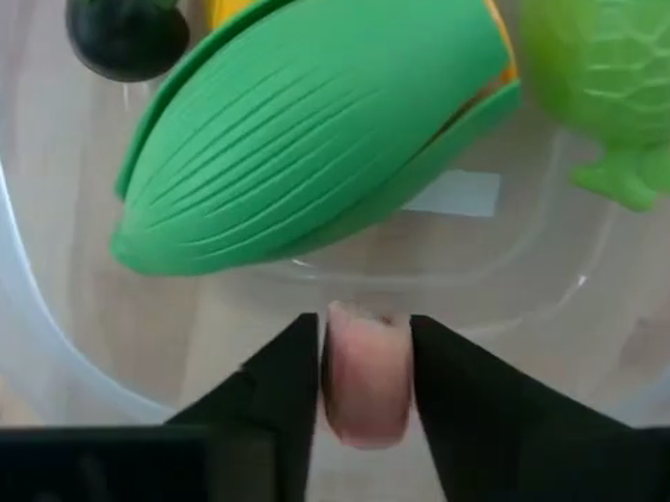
From the camera's view, which side of the dark cherry at <128, 31> should I push, right or left, to slide it toward the toy? Answer in JSON. Answer: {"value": "left"}
If the gripper was sweeping leftward in the camera view to line up with the toy and stopped now, which describes its error, stopped short or overshot? Answer in JSON. Answer: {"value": "overshot"}
